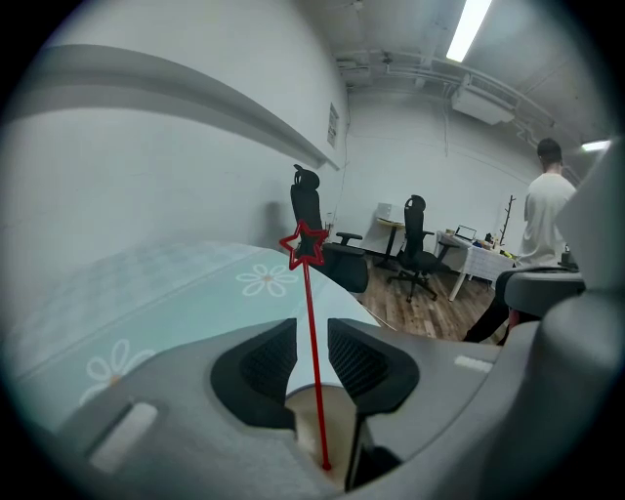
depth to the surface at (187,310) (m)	0.24
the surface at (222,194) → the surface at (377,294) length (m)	1.78
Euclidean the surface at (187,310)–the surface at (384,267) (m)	2.45
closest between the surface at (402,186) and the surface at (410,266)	surface at (410,266)
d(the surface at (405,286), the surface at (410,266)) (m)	0.46
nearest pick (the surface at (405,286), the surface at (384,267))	surface at (405,286)
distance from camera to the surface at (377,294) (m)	1.62
